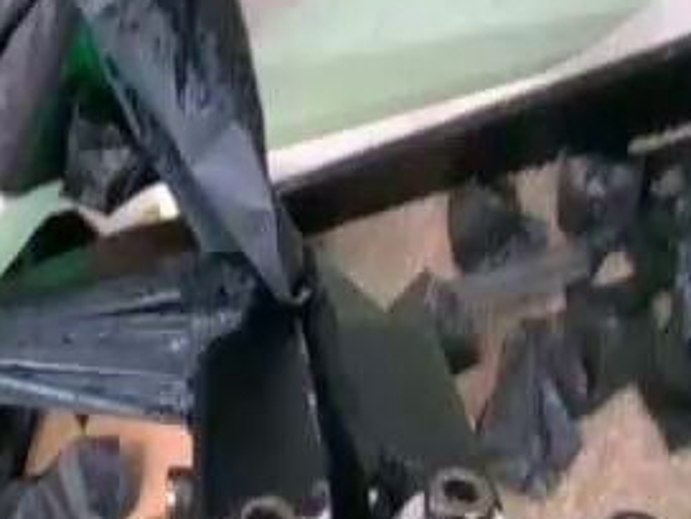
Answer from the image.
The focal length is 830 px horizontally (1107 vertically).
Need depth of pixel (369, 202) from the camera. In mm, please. 683 mm
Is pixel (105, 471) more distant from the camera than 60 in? no
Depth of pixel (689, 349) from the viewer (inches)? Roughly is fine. 18 in
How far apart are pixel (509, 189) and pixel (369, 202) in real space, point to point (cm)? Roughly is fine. 12 cm
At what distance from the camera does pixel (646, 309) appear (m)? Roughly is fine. 0.50 m
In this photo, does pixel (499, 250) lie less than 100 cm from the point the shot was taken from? yes
